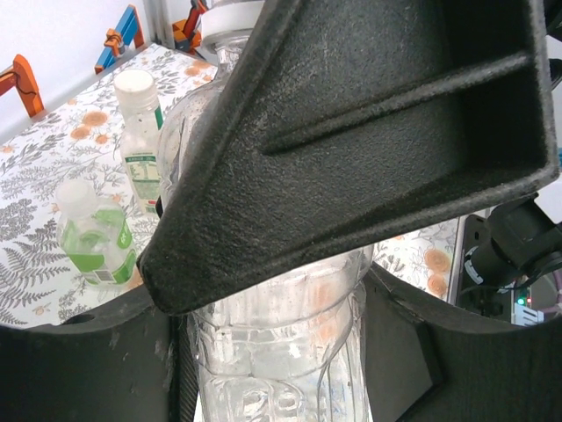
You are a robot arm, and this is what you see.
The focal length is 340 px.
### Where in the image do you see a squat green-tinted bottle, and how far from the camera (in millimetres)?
(92,233), 332 millimetres

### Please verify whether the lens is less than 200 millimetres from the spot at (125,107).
No

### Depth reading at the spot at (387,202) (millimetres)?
67

